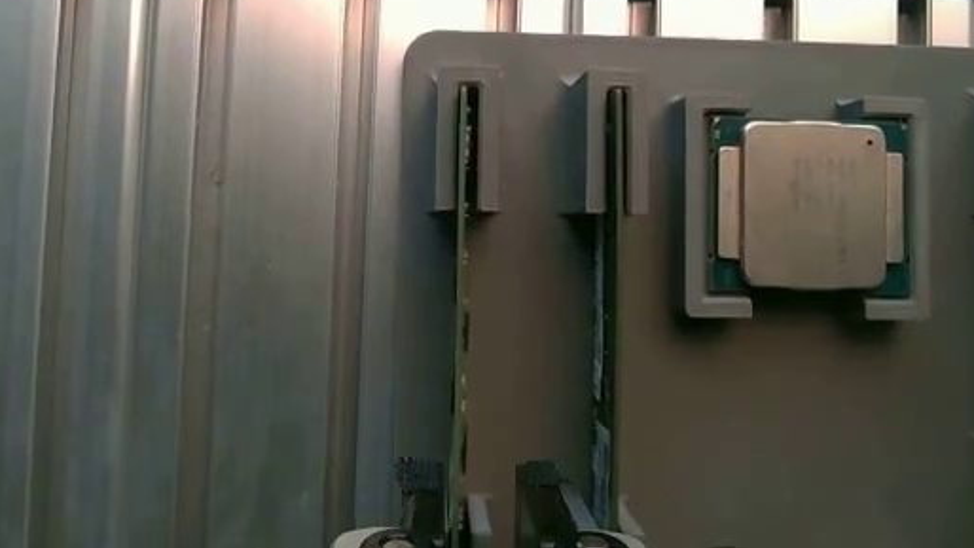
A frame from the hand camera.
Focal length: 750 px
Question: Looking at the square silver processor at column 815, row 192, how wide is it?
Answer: It measures about 3.8 centimeters.

